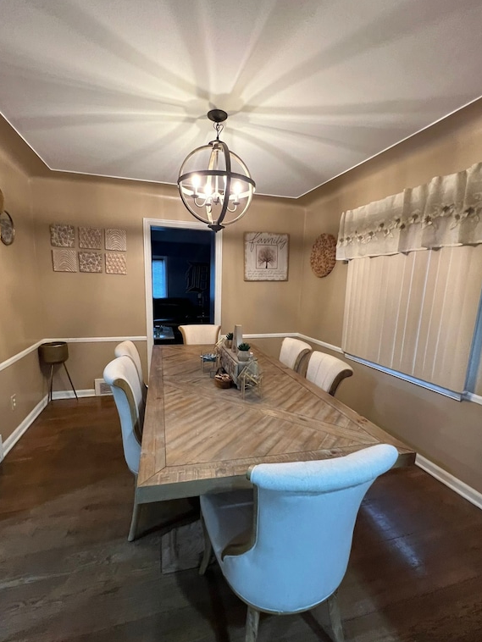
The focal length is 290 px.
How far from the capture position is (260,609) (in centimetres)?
90

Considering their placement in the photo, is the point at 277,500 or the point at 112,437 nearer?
the point at 277,500

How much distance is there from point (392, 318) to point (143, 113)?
2418 millimetres

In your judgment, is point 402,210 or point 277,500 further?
point 402,210

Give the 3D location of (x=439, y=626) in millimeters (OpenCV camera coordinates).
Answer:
(843, 1305, 1168)

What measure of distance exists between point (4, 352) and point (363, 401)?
129 inches

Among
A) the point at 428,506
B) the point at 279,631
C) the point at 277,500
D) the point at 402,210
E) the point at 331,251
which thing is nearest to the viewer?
the point at 277,500

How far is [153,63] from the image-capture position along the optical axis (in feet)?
4.91

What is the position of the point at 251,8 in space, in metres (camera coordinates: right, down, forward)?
(0.04, -1.24, 1.23)

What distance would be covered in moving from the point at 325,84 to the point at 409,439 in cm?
256

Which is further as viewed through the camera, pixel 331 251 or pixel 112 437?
pixel 331 251

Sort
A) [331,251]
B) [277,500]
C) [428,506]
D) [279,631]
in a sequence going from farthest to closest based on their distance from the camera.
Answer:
[331,251] > [428,506] > [279,631] > [277,500]

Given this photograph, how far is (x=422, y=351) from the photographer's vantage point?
225 cm

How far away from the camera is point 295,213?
4.02 meters

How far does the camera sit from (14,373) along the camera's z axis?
2.47 m

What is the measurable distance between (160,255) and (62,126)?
4.55m

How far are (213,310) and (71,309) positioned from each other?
1.71 meters

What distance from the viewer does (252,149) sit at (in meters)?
2.43

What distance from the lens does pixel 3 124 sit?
2050 mm

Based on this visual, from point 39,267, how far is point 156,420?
282cm

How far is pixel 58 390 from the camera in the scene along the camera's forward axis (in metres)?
3.34

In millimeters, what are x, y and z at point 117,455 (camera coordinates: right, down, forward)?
(-1008, 1101, 2268)

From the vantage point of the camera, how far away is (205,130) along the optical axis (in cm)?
215
